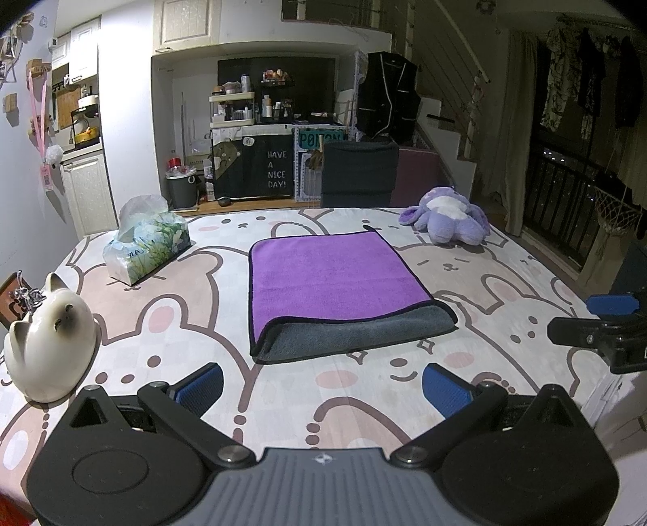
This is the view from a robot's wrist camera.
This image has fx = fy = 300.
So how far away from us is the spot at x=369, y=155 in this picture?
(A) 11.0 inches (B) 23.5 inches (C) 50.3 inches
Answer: C
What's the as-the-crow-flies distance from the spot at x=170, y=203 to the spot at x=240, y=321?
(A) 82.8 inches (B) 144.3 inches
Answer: A
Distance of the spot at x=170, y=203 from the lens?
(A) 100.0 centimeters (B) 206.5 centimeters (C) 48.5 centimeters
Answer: B
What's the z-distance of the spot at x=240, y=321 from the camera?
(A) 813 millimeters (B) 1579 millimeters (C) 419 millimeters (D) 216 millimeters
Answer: C
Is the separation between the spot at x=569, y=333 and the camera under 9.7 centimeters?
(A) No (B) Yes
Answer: A
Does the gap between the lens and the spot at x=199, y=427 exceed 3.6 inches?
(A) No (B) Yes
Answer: A
